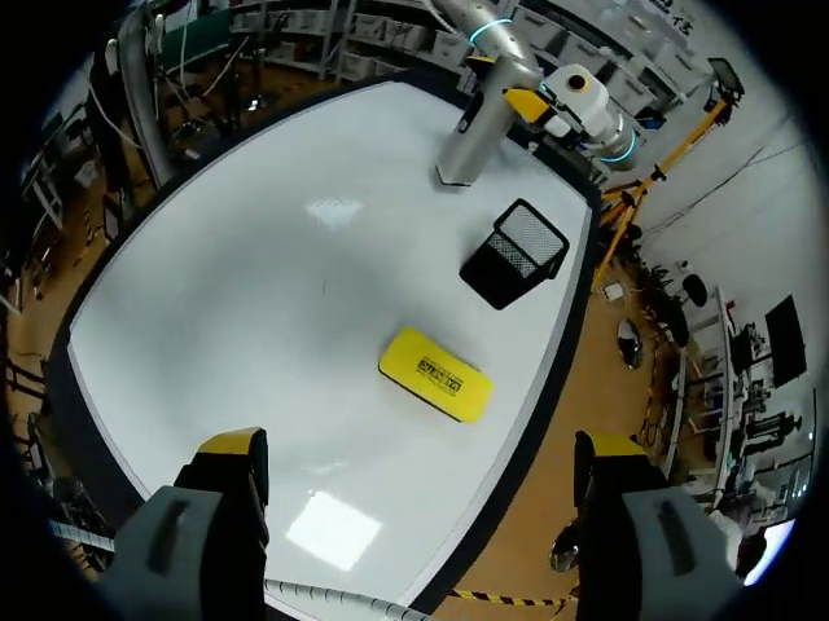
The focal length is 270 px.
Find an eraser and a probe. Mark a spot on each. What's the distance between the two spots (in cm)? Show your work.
Eraser: at (435, 373), depth ≈ 25.3 cm
Probe: at (466, 135), depth ≈ 25.0 cm
Gap in the image plane ≈ 25.5 cm
Depth gap = 25.3 - 25.0 = 0.3 cm
Distance = √(gap in the image plane² + depth gap²) = √(25.5² + 0.3²) = 25.5 cm
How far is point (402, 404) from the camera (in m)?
0.26
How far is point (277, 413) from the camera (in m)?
0.22
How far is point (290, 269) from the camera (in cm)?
27.3
